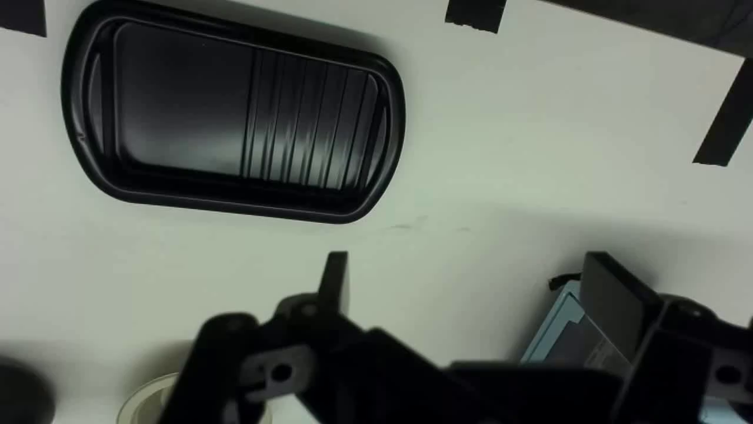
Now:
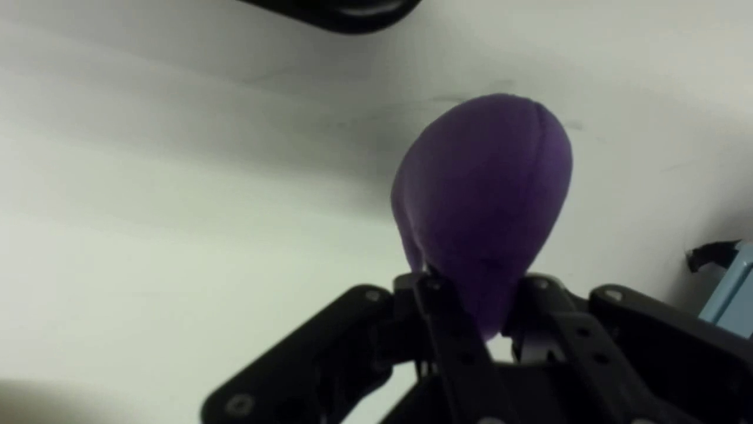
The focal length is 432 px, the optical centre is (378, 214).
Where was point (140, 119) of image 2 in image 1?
[263, 251]
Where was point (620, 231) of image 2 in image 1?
[502, 273]
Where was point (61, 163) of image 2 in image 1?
[234, 269]
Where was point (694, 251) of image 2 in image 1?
[552, 279]
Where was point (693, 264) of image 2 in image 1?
[552, 286]
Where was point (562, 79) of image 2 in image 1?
[454, 210]
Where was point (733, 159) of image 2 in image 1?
[569, 232]
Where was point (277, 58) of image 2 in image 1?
[316, 222]
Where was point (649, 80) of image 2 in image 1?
[505, 204]
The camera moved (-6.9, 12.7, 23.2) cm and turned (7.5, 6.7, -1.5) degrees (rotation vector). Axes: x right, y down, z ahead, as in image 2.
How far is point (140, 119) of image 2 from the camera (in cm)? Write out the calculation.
In image 1: (263, 251)
Lens distortion: small
Corrected for the turn = (263, 251) rotated by (-7.5, -6.7, 1.5) degrees = (202, 308)
Parallax in y = 308 − 119 = 189 px
Pixels from centre = 308 − 214 = 94 px
Depth = (focal length × move down − pixels from centre × move ahead) ÷ parallax = (432 × 12.7 − 94 × 23.2) ÷ 189 = (5486.4 − 2180.8) ÷ 189 = 3305.6 ÷ 189 = 17.5 cm
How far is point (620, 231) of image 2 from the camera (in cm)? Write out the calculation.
In image 1: (502, 273)
Lens distortion: small
Corrected for the turn = (502, 273) rotated by (-7.5, -6.7, 1.5) degrees = (449, 332)
Parallax in x = 449 − 620 = -171 px
Pixels from centre = 449 − 378 = 71 px
Depth = (focal length × move right − pixels from centre × move ahead) ÷ parallax = (432 × (-6.9) − 71 × 23.2) ÷ (-171) = (-2980.8 − 1647.2) ÷ (-171) = -4628 ÷ (-171) = 27.1 cm
